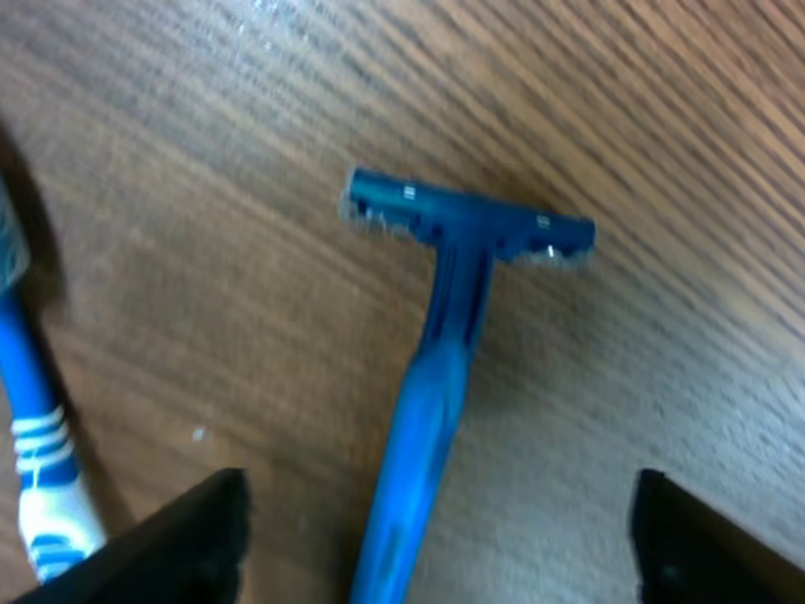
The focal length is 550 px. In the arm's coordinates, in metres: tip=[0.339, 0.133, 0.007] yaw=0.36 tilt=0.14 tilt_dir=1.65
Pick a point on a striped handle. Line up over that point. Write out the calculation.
Striped handle: pixel (61, 527)
Spot straight below the gripper: (437, 480)
Offset right in the image: about -0.071 m
Offset up in the image: about -0.011 m
Image right, in the arm's axes = (cos(yaw), sin(yaw)) = (cos(0.36), sin(0.36)) = (0.936, 0.352)
Image up, in the arm's axes = (-sin(yaw), cos(yaw)) = (-0.352, 0.936)
Move = offset right * image right + offset up * image up = -0.071 * (0.936, 0.352) + (-0.011) * (-0.352, 0.936) = (-0.063, -0.035) m
Target = tip + move = (0.339, 0.133) + (-0.063, -0.035) = (0.276, 0.098) m
Length of the move = sqrt((-0.063)^2 + (-0.035)^2) = 0.072 m
Lined up to begin with (within 0.02 m)? 0.072 >= 0.02, so no
